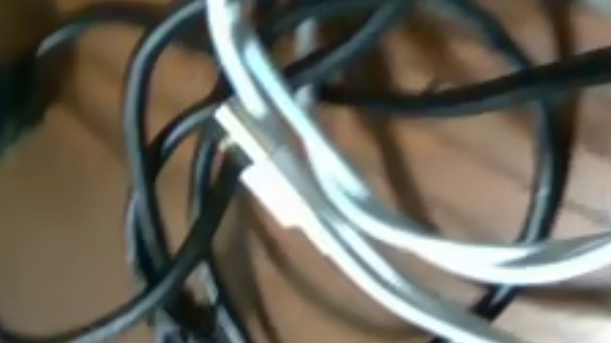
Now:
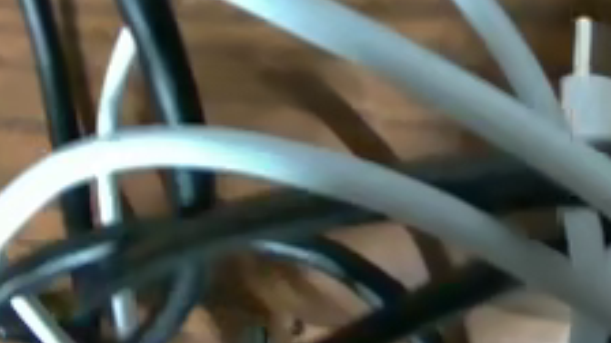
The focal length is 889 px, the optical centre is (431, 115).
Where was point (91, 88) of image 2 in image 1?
out of view
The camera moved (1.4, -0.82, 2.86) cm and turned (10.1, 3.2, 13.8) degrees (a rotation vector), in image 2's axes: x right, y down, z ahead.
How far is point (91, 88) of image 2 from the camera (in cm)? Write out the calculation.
Same point in image 1: out of view, so can't triangulate
Depth by eye ≈ 14.8 cm
